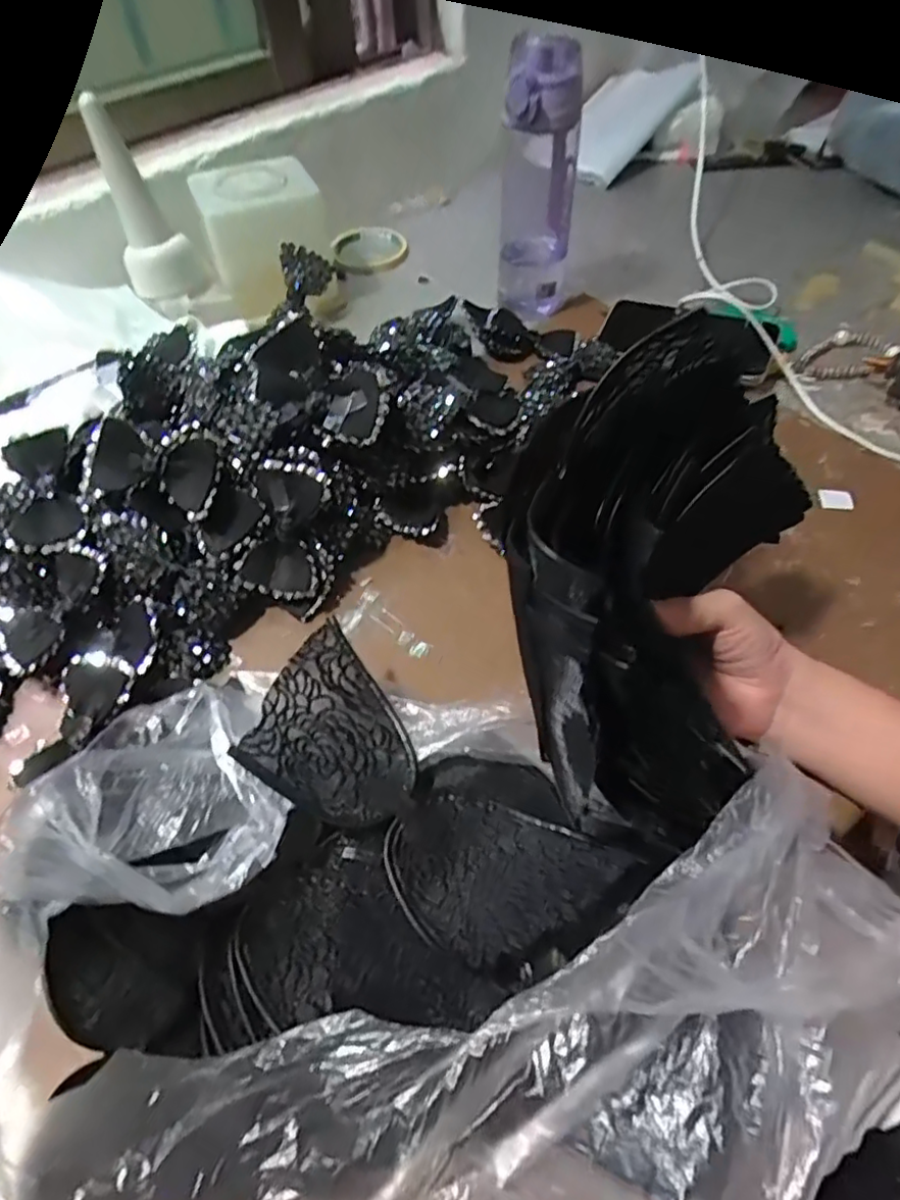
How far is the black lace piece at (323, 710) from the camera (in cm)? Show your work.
Endpoints: (271, 684), (411, 795)
Actual span ≈ 9.8 cm
Span in pixels = √((411 − 271)² + (795 − 684)²) = 179 px
Focal length ≈ 640 px
Distance from the camera = focal length × actual span / span in pixels = 640 × 9.8 / 179 = 35.0 cm
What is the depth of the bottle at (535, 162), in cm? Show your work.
Endpoints: (547, 34), (531, 326)
Actual span ≈ 27.6 cm
Span in pixels = √((547 − 531)² + (326 − 34)²) = 292 px
Distance from the camera = focal length × actual span / span in pixels = 640 × 27.6 / 292 = 60.5 cm
